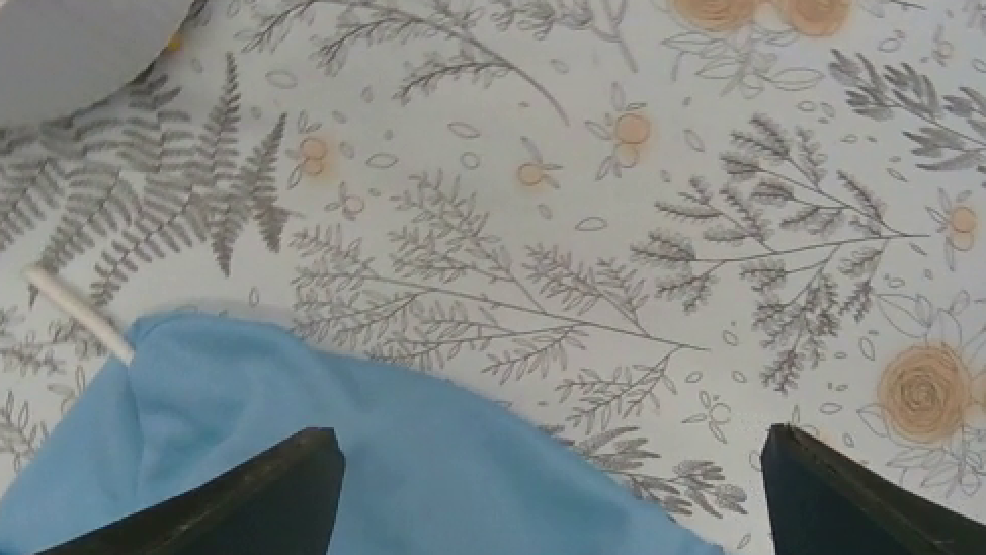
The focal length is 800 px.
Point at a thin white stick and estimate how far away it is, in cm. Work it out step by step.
Pixel: (81, 314)
Endpoints: (29, 268), (132, 356)
Size in pixels = sqrt((132 - 29)**2 + (356 - 268)**2) = 135 px
Real size ~ 4.6 cm
Depth = focal length * real size / size in pixels = 800 * 4.6 / 135 = 27.3 cm
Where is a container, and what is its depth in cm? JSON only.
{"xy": [51, 11], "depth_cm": 19.7}
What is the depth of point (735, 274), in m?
0.30
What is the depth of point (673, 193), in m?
0.30
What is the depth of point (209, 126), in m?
0.28
